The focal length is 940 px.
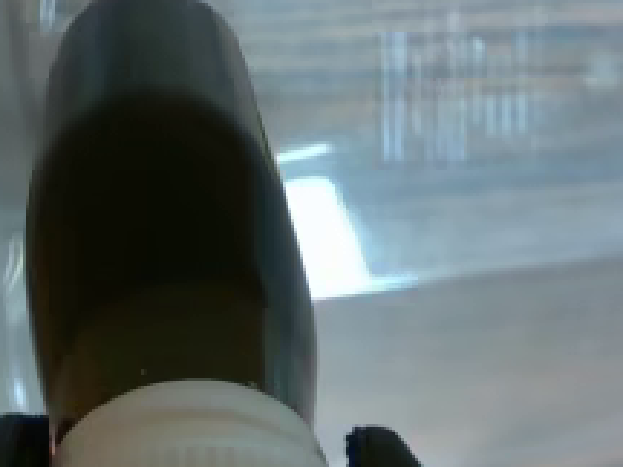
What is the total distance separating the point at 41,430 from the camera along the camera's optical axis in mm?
94

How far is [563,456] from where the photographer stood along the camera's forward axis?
31.2 centimetres

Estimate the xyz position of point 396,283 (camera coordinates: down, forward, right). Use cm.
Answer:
(1.3, 27.0, 2.3)

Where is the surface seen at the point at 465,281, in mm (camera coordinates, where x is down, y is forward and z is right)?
(13, 275, 42)

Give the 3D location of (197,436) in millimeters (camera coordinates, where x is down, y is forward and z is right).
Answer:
(16, 78, -10)

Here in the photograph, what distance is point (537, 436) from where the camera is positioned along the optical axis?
0.307 metres

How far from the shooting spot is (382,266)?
0.875 ft

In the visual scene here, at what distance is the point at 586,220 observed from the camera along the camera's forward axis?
275mm

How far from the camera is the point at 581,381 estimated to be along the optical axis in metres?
0.301

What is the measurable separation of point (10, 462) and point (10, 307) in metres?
0.174

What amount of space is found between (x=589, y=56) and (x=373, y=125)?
0.060 metres

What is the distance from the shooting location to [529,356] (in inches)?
11.50

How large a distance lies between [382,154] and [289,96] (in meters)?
0.030

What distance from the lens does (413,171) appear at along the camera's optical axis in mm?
255

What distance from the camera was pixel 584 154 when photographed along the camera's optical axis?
0.265 metres
